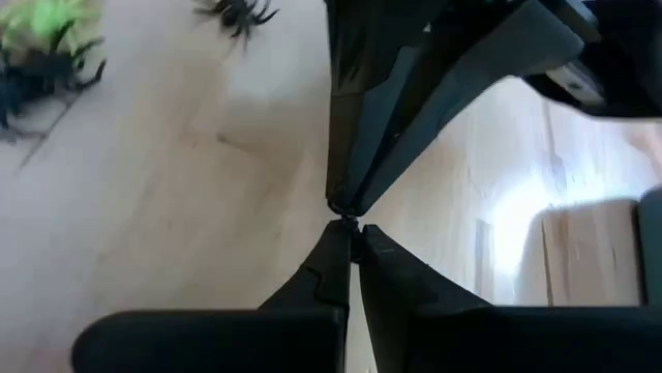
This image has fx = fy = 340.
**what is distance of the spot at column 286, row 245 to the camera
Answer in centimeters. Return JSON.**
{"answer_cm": 12}

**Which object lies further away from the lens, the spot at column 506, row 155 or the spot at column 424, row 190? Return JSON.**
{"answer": "spot at column 506, row 155"}

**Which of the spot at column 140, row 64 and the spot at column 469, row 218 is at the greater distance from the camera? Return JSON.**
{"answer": "spot at column 469, row 218"}

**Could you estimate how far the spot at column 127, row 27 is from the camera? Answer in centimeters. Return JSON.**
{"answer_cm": 12}

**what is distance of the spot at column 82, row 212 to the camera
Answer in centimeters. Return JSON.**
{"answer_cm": 10}

